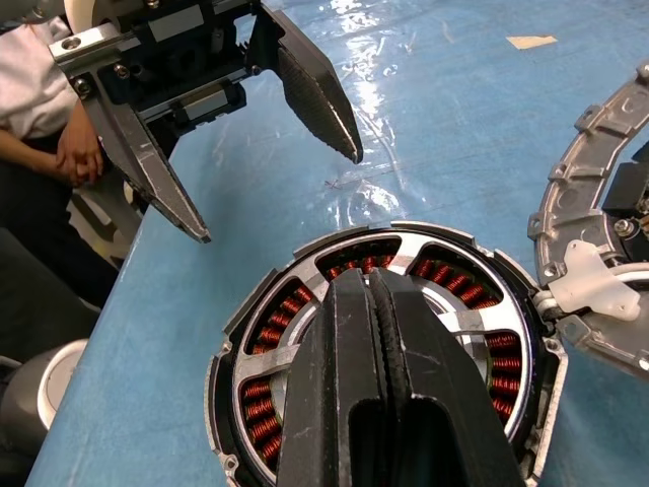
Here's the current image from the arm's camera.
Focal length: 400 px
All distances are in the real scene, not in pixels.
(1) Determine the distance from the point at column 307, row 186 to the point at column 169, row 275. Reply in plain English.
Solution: A straight line from the point at column 307, row 186 to the point at column 169, row 275 would be 0.091m long.
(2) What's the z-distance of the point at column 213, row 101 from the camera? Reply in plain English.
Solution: The point at column 213, row 101 appears at a camera distance of 0.168m.
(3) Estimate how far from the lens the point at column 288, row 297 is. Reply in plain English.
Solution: The point at column 288, row 297 has a depth from the camera of 0.138m.
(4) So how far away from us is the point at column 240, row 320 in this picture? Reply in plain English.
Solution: Seen from the camera, the point at column 240, row 320 lies at a depth of 0.130m.
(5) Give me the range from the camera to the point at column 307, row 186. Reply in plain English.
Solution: Looking through the camera, the point at column 307, row 186 is about 0.233m away.
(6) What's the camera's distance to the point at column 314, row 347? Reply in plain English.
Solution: From where the picture was taken, the point at column 314, row 347 is about 0.070m away.
